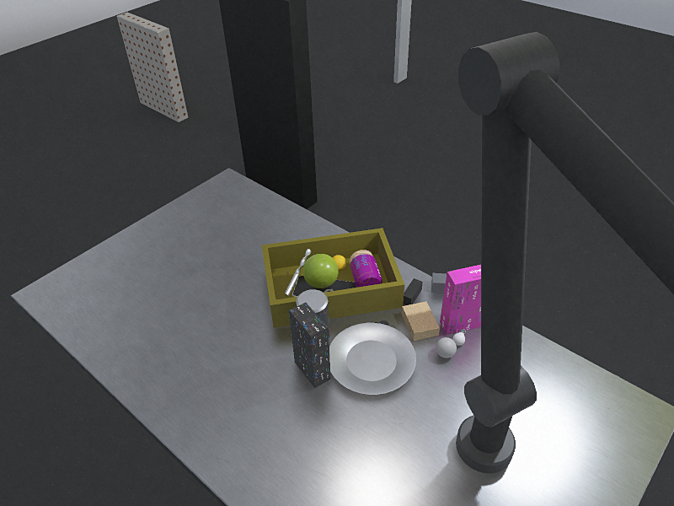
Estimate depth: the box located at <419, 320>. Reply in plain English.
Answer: The distance from the camera to the box located at <419, 320> is 4.2ft.
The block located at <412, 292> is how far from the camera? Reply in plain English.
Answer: Relative to the camera, the block located at <412, 292> sits at a depth of 4.4ft.
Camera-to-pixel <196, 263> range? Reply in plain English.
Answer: The camera is separated from pixel <196, 263> by 4.8ft.
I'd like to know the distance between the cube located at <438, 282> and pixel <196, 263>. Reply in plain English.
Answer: Going straight from the cube located at <438, 282> to pixel <196, 263> covers 2.0ft.
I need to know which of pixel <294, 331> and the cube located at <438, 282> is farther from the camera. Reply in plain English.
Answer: Of pixel <294, 331> and the cube located at <438, 282>, the one with the larger depth is the cube located at <438, 282>.
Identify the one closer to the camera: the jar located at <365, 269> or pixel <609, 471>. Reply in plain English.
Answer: The jar located at <365, 269> and pixel <609, 471> differ in depth, and the closer of them is pixel <609, 471>.
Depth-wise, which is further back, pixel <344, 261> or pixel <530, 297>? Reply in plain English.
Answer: In terms of distance to the camera, between pixel <344, 261> and pixel <530, 297> the larger belongs to pixel <530, 297>.
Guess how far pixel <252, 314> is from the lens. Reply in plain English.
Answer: Measured from the camera, pixel <252, 314> is 4.4ft away.
